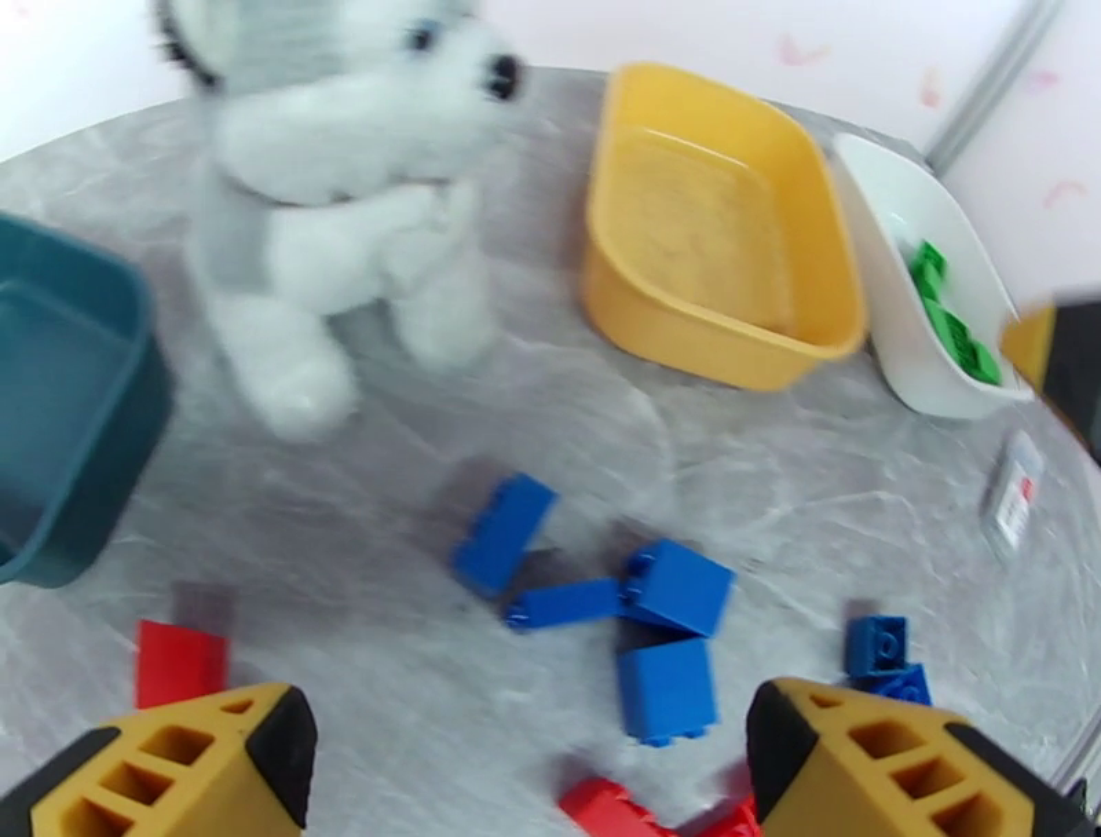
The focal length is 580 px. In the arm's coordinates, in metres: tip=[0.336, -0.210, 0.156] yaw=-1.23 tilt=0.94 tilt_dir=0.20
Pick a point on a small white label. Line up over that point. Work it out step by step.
Small white label: pixel (1014, 493)
Going straight down, the gripper lands at: (469, 702)
Error right in the picture ≈ 0.395 m
Error up in the picture ≈ 0.100 m
Picture right, in the arm's axes = (cos(yaw), sin(yaw)) = (cos(-1.23), sin(-1.23)) = (0.334, -0.942)
Picture up, in the arm's axes = (-sin(yaw), cos(yaw)) = (0.942, 0.334)
Move = error right * picture right + error up * picture up = 0.395 * (0.334, -0.942) + 0.100 * (0.942, 0.334) = (0.226, -0.339) m
Goal = tip + move = (0.336, -0.210) + (0.226, -0.339) = (0.562, -0.549) m
Distance to move = sqrt(0.226^2 + (-0.339)^2) = 0.407 m
Lined up before the move (within 0.02 m)? 0.407 >= 0.02, so no
